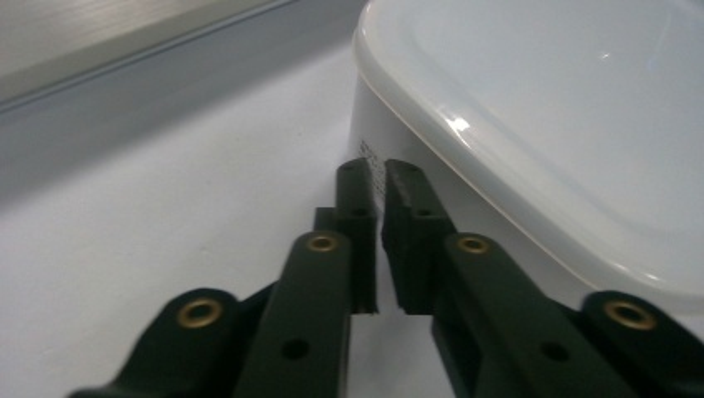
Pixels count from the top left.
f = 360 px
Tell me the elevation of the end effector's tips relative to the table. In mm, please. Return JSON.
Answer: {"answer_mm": 29}
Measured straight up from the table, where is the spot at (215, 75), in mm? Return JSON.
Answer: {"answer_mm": 0}
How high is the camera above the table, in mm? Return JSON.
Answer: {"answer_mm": 125}
